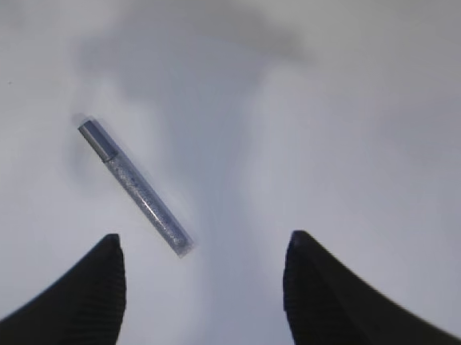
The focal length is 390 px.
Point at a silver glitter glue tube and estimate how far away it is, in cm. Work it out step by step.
Position in the image: (117, 162)
Edges: (85, 122), (188, 251)
Apparent size = √((188 − 85)² + (251 − 122)²) = 165 px
Real size ≈ 13.0 cm
Distance = focal length × real size / apparent size = 390 × 13.0 / 165 = 30.7 cm
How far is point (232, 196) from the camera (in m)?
0.33
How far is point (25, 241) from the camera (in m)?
0.31
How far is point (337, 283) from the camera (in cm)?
8.7
